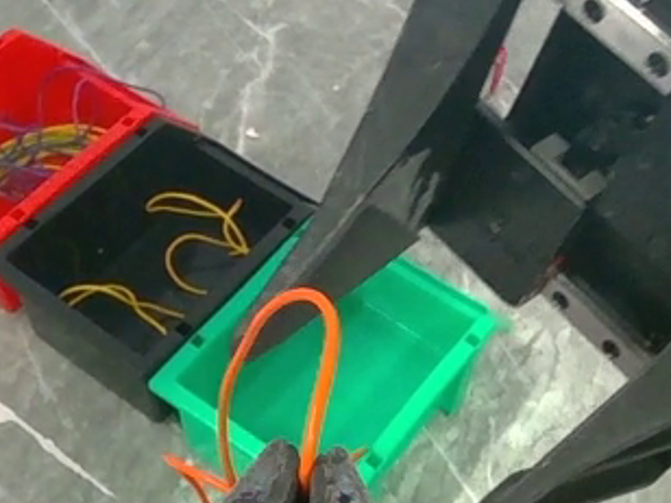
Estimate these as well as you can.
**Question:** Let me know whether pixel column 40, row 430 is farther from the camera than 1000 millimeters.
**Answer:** no

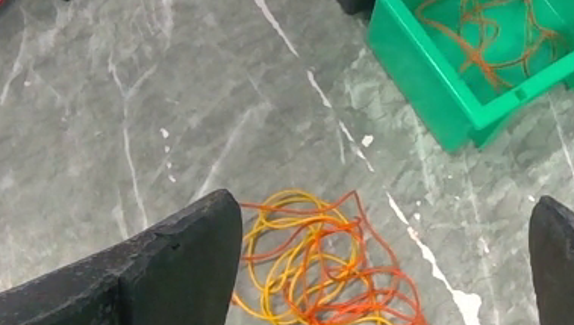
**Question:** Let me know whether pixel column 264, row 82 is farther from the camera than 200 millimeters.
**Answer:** yes

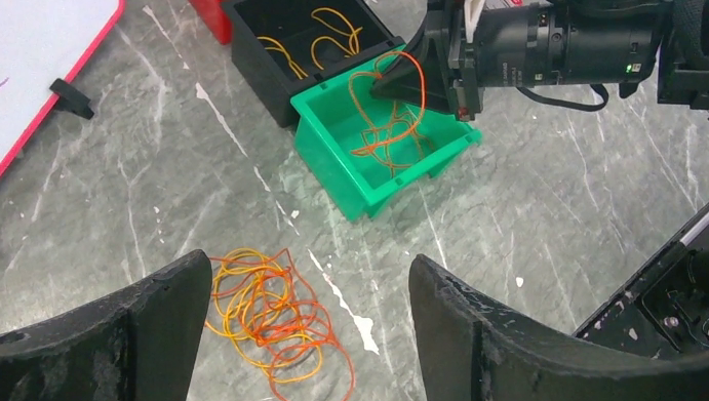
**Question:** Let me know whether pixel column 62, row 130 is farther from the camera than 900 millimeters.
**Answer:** no

